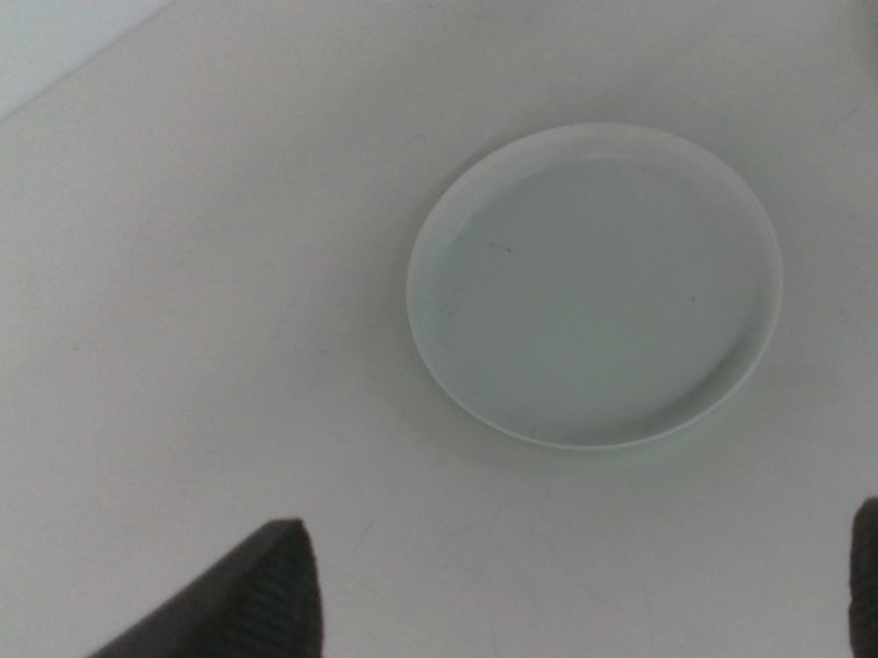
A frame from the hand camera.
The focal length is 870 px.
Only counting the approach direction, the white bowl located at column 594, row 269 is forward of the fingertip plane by 34 cm.
